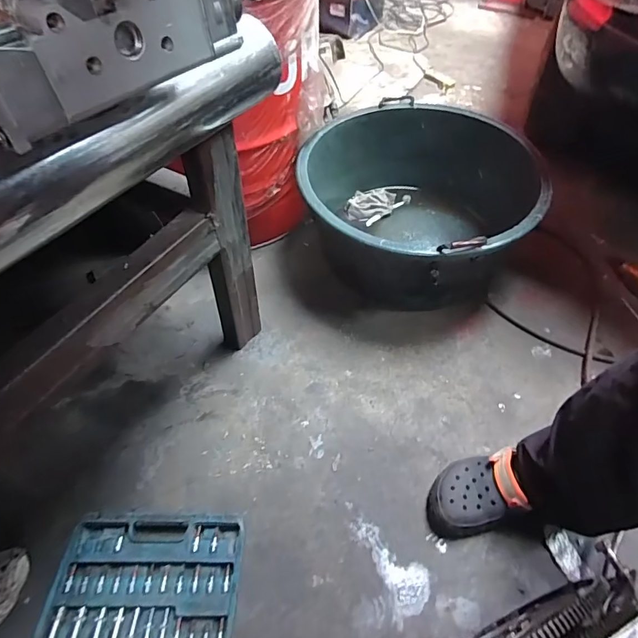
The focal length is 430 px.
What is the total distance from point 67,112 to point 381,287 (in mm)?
904

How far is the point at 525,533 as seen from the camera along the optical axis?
76.6 centimetres

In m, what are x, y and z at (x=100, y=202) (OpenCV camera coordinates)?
(-0.211, -0.115, 0.431)

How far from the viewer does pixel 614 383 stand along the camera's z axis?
531mm

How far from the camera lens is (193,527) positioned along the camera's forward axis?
74.3 centimetres

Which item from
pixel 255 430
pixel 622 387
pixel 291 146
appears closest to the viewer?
pixel 622 387

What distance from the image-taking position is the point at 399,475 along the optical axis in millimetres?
820

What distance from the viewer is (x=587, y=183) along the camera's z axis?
124.2 centimetres

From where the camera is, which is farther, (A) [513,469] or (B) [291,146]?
(B) [291,146]

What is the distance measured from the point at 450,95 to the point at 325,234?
1.082 m

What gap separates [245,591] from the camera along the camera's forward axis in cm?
68.8

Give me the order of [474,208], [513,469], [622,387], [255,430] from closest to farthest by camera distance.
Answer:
[622,387], [513,469], [255,430], [474,208]

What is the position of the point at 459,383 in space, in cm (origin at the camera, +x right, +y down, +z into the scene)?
(31.7, 14.4, 95.0)

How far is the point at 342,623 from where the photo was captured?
67.8 cm

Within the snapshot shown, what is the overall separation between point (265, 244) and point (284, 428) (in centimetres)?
55.1

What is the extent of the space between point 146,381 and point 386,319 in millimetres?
557

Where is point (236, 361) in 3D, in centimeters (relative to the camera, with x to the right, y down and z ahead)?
(-17.9, 9.3, 97.6)

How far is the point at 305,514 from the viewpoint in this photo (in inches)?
30.35

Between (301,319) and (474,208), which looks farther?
(474,208)

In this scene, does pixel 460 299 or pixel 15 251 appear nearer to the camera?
pixel 15 251

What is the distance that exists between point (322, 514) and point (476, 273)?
2.385 feet

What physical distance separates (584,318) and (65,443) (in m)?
1.198

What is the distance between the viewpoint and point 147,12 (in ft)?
1.054
